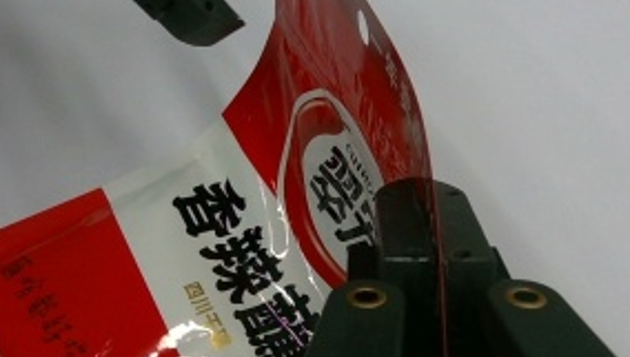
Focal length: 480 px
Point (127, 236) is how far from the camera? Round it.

Around 0.21 m.

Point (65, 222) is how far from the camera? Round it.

Around 0.21 m.

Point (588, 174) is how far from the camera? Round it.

Around 0.25 m.

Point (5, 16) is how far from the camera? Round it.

Around 0.27 m.

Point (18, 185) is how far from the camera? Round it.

Around 0.22 m.

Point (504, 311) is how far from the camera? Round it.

Around 0.06 m.

